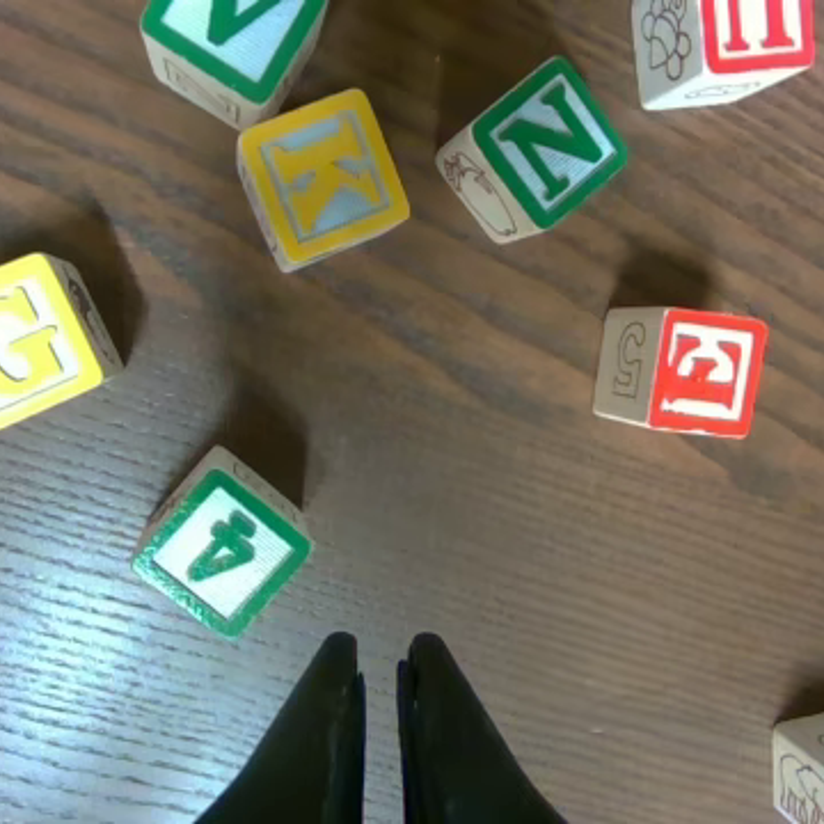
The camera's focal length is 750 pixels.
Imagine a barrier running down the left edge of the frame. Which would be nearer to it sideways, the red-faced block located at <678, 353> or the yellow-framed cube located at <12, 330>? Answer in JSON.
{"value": "the yellow-framed cube"}
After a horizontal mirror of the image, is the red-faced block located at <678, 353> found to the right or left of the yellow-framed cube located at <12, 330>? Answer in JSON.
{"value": "left"}
